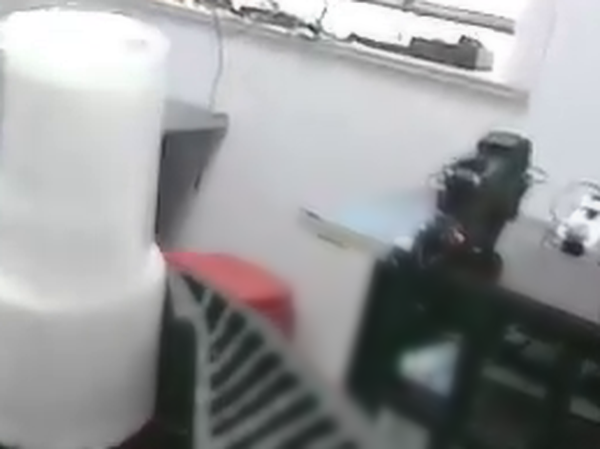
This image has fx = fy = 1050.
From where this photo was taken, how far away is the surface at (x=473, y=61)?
Approx. 240.6cm.

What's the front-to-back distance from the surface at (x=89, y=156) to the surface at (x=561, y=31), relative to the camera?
Approx. 213.1cm.

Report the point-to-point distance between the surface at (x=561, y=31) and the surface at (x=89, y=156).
Approx. 223.5cm.

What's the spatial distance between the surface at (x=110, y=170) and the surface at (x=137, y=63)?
Approx. 1.2cm.

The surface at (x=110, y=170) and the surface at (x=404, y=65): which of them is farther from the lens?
The surface at (x=404, y=65).

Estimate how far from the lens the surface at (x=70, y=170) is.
Approx. 11.4cm.

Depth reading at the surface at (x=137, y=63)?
Approx. 11.4cm.

